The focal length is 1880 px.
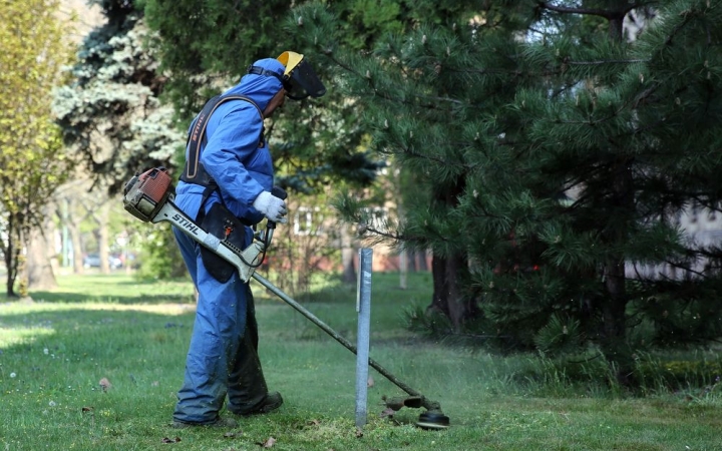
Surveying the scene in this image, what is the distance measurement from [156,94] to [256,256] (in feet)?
84.8

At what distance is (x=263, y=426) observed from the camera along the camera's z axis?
10906 mm

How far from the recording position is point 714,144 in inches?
495

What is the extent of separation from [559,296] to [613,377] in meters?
0.74

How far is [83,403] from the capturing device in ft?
40.2

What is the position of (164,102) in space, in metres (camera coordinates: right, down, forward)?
(-2.70, -1.69, 25.92)

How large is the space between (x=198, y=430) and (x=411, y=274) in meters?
61.2

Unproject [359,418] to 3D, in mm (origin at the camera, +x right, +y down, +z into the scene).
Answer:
(-9, 1116, 10875)

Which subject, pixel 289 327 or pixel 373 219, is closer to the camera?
pixel 373 219

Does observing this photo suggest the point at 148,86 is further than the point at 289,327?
Yes

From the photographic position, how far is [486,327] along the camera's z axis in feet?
50.0

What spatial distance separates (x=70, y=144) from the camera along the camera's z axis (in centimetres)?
3716

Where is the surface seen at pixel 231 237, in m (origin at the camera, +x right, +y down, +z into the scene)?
(-0.75, 0.07, 10.84)

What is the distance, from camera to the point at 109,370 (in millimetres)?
16328

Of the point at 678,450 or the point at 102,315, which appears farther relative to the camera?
the point at 102,315

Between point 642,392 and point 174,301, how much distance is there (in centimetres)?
2829

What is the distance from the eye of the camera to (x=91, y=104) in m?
36.0

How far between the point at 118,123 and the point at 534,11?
2187cm

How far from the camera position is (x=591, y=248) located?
13.5 metres

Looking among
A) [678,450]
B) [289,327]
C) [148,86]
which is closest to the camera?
[678,450]

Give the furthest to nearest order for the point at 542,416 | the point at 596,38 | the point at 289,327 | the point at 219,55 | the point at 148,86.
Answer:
the point at 148,86 > the point at 289,327 > the point at 219,55 > the point at 596,38 > the point at 542,416

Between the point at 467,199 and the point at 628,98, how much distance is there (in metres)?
1.74

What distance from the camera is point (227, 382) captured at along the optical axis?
35.6ft
